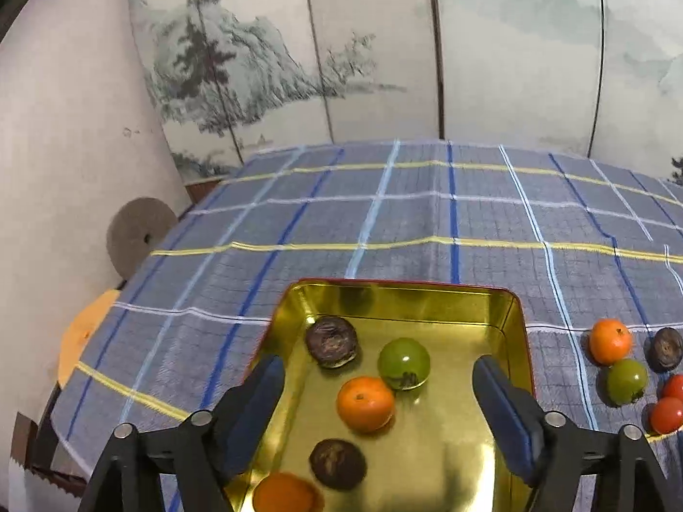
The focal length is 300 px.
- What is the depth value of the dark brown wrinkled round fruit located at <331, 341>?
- 21.4 cm
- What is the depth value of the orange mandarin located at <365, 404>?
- 17.4 cm
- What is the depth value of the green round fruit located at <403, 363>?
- 18.9 cm
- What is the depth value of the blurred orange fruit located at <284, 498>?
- 13.0 cm
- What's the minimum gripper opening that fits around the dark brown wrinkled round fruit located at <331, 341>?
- 3.9 cm
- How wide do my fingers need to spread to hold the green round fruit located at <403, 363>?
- 3.5 cm
